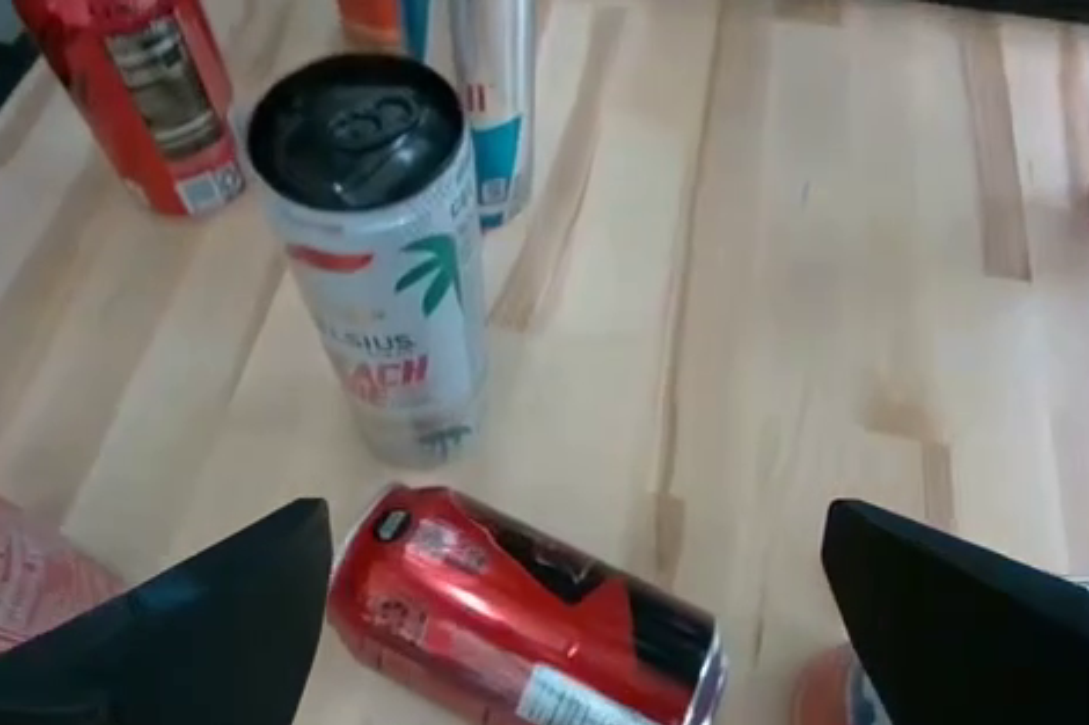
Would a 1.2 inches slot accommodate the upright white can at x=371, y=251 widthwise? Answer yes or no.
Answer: No.
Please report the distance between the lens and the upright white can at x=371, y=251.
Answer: 18.8 centimetres.
